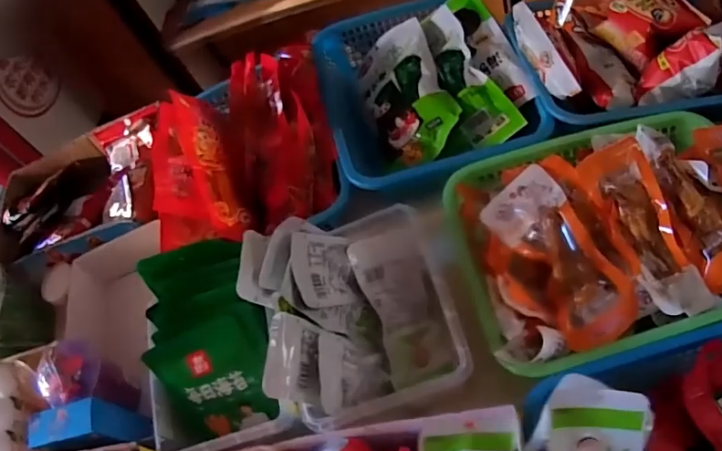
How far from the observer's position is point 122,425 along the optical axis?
0.557m

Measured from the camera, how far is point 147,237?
0.727 m

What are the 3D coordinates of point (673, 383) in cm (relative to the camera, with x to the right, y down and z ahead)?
(26.5, 12.4, 41.1)

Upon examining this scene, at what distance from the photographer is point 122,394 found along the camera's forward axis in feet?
2.210

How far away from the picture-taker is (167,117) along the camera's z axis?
0.773m

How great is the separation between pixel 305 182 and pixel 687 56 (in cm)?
47.3

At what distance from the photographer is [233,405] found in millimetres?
557

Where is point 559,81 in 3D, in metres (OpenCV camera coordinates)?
(0.217, -0.172, 0.601)

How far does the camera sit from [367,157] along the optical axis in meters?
0.716

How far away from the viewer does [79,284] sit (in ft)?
2.441

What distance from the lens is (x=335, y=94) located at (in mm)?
754

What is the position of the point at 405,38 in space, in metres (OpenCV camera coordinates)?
(0.056, -0.265, 0.762)

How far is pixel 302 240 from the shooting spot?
1.753 ft
